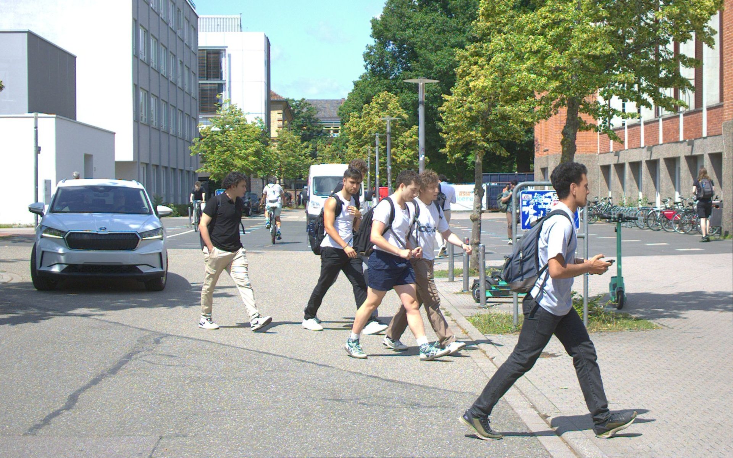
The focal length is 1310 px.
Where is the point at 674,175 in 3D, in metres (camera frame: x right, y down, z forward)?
(11.81, -1.84, 49.80)

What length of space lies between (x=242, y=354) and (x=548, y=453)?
5.05 meters

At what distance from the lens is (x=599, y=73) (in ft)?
44.1

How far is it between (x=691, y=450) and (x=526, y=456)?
1.00m

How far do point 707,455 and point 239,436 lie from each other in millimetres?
2900

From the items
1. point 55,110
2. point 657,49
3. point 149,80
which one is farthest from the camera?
point 149,80

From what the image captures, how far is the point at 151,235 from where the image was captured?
1856cm

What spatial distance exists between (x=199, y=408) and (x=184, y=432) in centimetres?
86

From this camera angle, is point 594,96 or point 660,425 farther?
point 594,96

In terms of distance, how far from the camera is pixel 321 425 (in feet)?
28.9

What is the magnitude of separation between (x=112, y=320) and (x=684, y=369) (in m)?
7.00

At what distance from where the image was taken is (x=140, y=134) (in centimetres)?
7212

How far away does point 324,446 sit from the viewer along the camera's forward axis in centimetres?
805

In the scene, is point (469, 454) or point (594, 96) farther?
point (594, 96)

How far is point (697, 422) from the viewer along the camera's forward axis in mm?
8963

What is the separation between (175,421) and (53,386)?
75.1 inches

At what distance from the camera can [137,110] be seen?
237ft

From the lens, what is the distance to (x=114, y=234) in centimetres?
1844

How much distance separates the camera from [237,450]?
791 centimetres

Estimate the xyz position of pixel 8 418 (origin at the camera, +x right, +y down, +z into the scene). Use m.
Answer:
(-2.42, 1.31, 8.89)

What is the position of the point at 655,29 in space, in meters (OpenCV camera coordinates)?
(3.20, -2.13, 14.40)

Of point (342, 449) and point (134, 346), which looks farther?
point (134, 346)

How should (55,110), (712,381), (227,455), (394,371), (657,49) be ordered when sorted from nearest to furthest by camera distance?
(227,455), (712,381), (394,371), (657,49), (55,110)
